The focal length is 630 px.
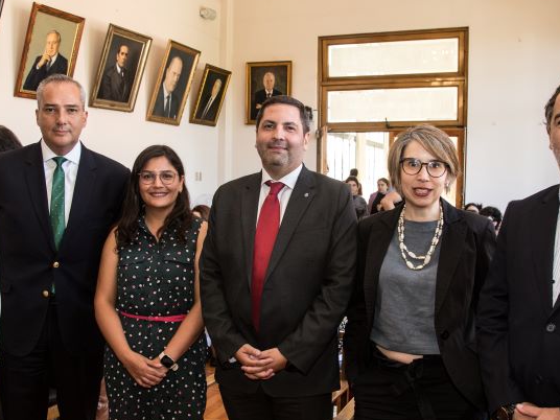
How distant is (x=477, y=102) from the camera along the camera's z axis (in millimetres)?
9424

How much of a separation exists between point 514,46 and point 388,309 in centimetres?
823

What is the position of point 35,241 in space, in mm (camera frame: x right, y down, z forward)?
(-960, 125, 2452)

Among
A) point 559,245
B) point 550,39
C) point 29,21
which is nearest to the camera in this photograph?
point 559,245

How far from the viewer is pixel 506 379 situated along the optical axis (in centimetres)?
183

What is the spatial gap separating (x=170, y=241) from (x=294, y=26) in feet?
27.5

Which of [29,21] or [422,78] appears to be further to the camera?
[422,78]

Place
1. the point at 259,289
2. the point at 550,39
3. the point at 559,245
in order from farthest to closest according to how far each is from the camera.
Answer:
the point at 550,39, the point at 259,289, the point at 559,245

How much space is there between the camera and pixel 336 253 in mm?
2260

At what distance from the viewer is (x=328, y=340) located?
2.21m

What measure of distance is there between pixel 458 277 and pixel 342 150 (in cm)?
837

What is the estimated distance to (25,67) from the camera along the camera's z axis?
6.06 metres

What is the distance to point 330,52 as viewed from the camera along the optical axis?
10045 millimetres

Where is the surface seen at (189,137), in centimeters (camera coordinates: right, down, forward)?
(-134, -107, 936)

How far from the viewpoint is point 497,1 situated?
30.5 feet

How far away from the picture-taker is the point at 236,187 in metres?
2.44

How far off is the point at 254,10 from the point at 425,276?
901cm

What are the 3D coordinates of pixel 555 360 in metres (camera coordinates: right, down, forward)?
(0.76, 0.42, 1.72)

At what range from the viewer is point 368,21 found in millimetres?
9805

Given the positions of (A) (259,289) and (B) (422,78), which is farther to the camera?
(B) (422,78)

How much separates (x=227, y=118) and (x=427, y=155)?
27.7 ft

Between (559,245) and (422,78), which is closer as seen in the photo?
(559,245)

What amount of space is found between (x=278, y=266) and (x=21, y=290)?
3.41 ft
